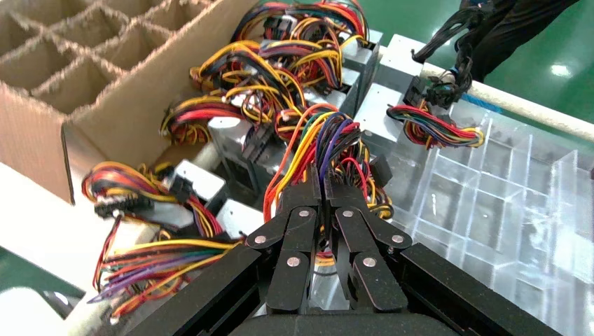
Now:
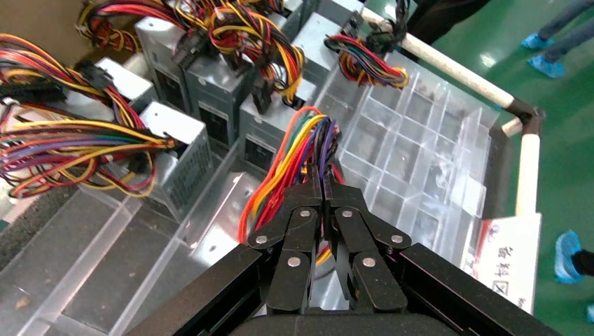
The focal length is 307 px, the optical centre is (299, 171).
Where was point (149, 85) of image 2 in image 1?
[222, 182]
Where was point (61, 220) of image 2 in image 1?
[149, 308]
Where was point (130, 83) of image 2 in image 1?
[206, 184]
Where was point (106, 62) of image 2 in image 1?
[184, 164]
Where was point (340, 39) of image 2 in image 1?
[405, 110]
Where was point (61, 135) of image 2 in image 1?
[152, 258]
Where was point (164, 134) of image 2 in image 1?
[240, 233]
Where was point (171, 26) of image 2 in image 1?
[238, 121]
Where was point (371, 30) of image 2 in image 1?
[432, 83]
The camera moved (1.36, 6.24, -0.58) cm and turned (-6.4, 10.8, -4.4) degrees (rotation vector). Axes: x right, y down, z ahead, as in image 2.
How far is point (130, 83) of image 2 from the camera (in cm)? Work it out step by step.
Same point in image 1: (206, 184)
Lens distortion: small
With the camera's turn undone = (206, 184) rotated by (6.4, -10.8, 4.4) degrees = (138, 139)
Disparity in y = 139 - 83 = 56 px
Pixels from centre = 139 - 171 = -32 px
Depth = (focal length · move down - pixels from centre · move ahead) / disparity = (307 · 6.24 - (-32) · (-0.58)) / 56 = (1915.68 - 18.56) / 56 = 1897.12 / 56 = 33.9 cm
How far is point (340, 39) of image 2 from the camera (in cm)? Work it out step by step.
Same point in image 1: (405, 110)
Lens distortion: small
With the camera's turn undone = (405, 110) rotated by (6.4, -10.8, 4.4) degrees = (351, 83)
Disparity in y = 83 - 39 = 44 px
Pixels from centre = 83 - 171 = -88 px
Depth = (focal length · move down - pixels from centre · move ahead) / disparity = (307 · 6.24 - (-88) · (-0.58)) / 44 = (1915.68 - 51.04) / 44 = 1864.64 / 44 = 42.4 cm
